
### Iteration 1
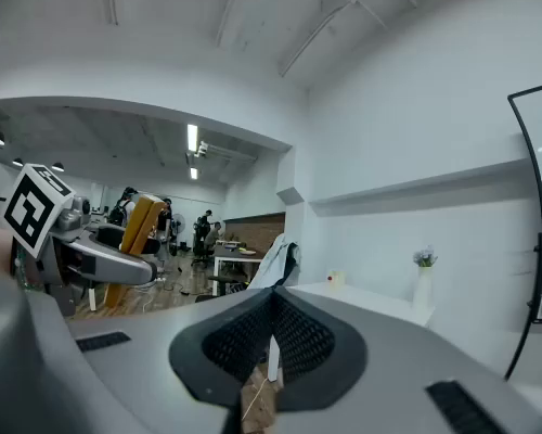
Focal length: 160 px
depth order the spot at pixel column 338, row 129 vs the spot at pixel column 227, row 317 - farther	spot at pixel column 338, row 129
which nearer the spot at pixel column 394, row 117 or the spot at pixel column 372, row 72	spot at pixel column 394, row 117
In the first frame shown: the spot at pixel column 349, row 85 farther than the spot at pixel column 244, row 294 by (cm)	116.2

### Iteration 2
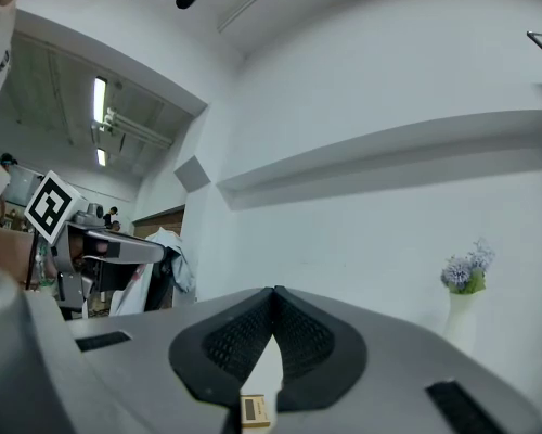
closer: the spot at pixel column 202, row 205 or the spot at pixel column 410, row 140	spot at pixel column 410, row 140
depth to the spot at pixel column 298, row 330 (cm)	8.0
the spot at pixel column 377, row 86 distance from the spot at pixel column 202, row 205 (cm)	114.4
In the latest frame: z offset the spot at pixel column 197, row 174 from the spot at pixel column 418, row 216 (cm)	61.5
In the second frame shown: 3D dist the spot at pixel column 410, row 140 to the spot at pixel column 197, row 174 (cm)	119.0
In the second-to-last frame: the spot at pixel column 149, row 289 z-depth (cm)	214.3
